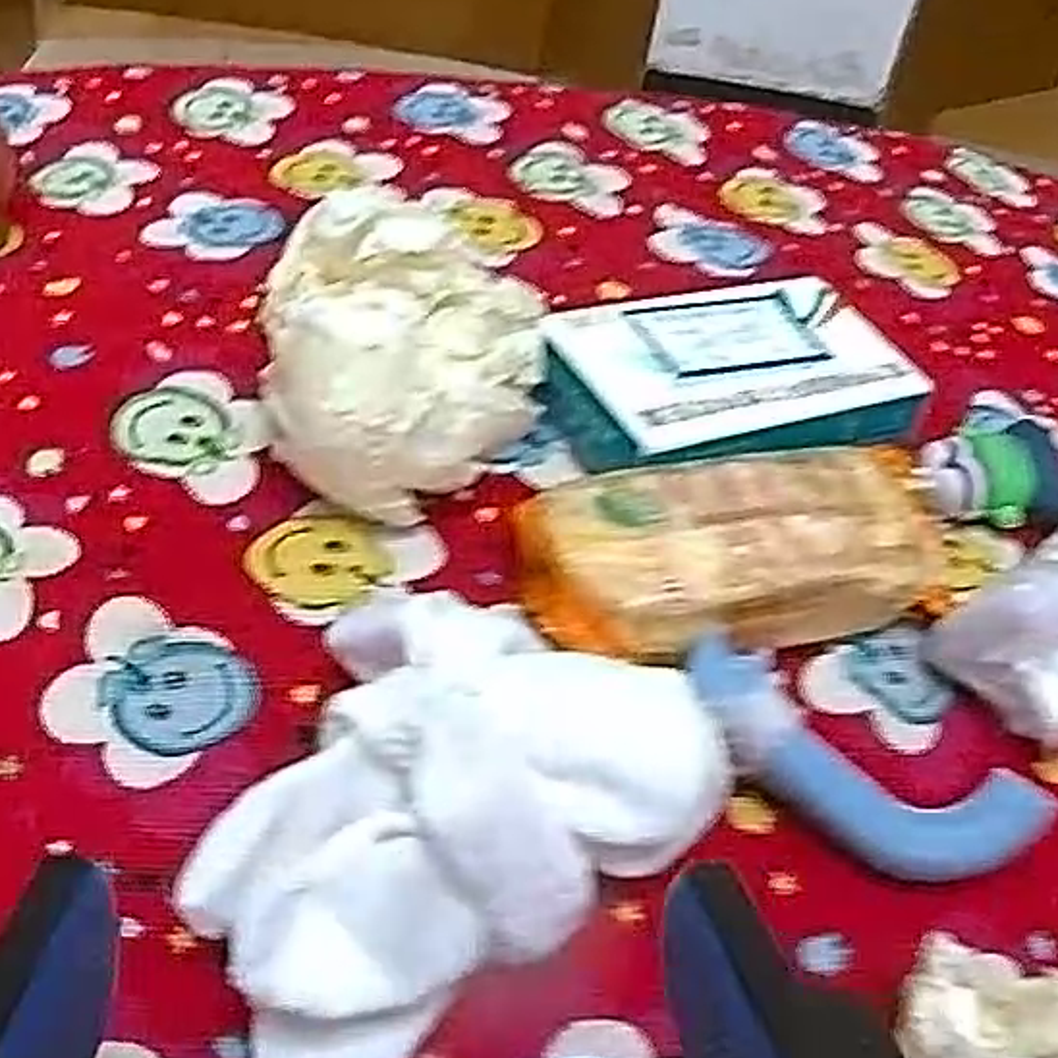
width of the white tissue at (400, 358)? In mm, please.
Answer:
Around 60 millimetres
How far is the white tissue at (400, 358) from where the picture was taken? In mm, please.
Answer:
Around 230 millimetres
